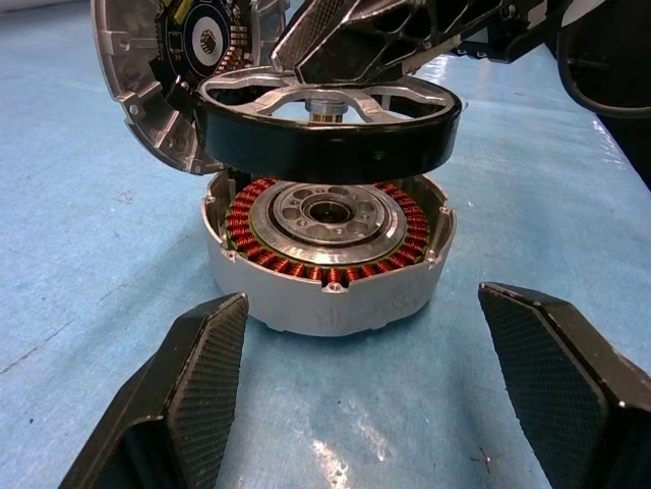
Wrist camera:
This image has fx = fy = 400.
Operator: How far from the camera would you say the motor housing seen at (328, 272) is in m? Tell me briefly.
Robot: Roughly 0.128 m from the viewpoint.
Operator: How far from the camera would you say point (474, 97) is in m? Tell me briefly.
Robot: Roughly 0.360 m from the viewpoint.
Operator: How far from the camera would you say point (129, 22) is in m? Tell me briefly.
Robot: Roughly 0.105 m from the viewpoint.
